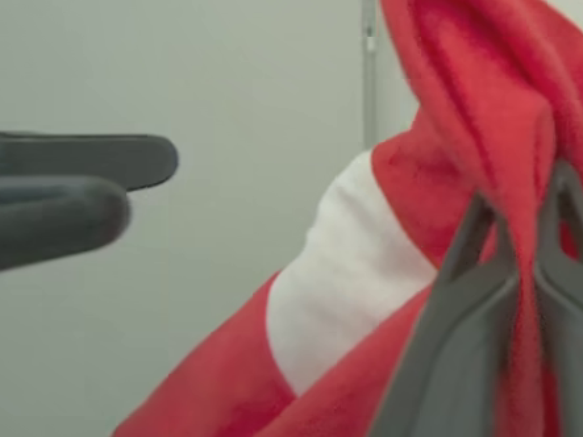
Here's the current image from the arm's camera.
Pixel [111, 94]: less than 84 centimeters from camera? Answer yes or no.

yes

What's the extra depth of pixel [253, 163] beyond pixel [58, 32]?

roughly 16.6 centimeters

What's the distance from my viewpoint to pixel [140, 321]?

roughly 70.7 centimeters

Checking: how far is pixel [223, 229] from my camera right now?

roughly 74.5 centimeters

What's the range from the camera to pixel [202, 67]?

roughly 67.5 centimeters

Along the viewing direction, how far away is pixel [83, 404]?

roughly 70.2 centimeters

